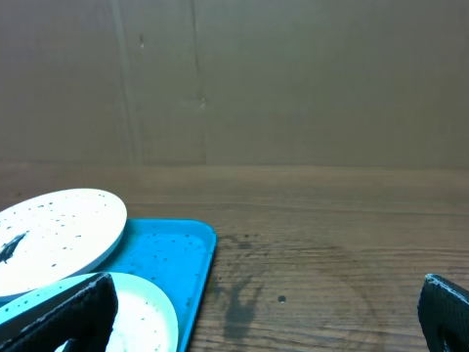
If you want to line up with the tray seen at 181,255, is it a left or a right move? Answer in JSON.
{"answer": "left"}
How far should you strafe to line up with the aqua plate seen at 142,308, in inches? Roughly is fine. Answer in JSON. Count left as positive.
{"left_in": 5}
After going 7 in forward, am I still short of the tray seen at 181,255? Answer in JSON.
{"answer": true}
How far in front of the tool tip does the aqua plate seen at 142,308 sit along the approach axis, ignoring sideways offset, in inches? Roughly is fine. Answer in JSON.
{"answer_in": 6}
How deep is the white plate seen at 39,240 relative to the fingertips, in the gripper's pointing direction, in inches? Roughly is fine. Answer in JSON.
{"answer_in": 10}
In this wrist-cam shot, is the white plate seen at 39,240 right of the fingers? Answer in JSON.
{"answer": false}
